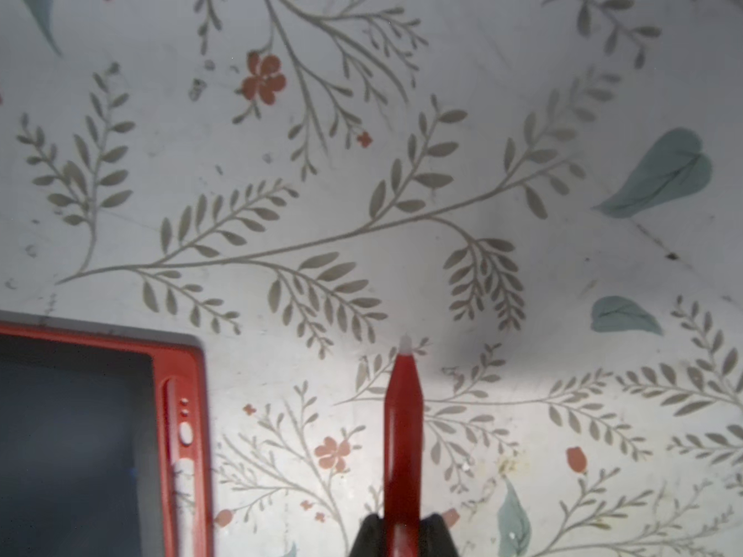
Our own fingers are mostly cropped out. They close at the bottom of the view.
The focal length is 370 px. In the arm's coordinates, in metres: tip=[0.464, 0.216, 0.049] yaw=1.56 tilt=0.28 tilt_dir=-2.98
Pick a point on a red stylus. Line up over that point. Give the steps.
Red stylus: pixel (402, 435)
Where the gripper would land: (410, 536)
Gap right in the image: about -0.002 m
Gap up in the image: about 0.028 m
Image right, in the arm's axes = (cos(yaw), sin(yaw)) = (cos(1.56), sin(1.56)) = (0.011, 1.000)
Image up, in the arm's axes = (-sin(yaw), cos(yaw)) = (-1.000, 0.011)
Move = gap right * image right + gap up * image up = -0.002 * (0.011, 1.000) + 0.028 * (-1.000, 0.011) = (-0.028, -0.002) m
Target = tip + move = (0.464, 0.216) + (-0.028, -0.002) = (0.436, 0.214) m
Distance to move = sqrt((-0.028)^2 + (-0.002)^2) = 0.028 m
Lined up before moving (within 0.02 m)? 0.028 >= 0.02, so no
